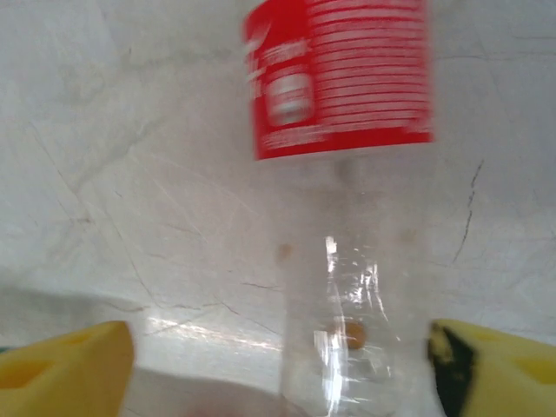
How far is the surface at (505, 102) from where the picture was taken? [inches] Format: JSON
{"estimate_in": 6}
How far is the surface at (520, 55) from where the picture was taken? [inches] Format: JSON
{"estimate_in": 5}
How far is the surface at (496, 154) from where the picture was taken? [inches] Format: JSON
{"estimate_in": 6}
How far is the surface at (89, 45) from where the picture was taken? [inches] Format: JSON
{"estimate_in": 7}
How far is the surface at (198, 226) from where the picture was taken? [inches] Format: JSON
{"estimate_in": 7}
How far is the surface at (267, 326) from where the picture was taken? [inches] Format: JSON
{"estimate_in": 7}
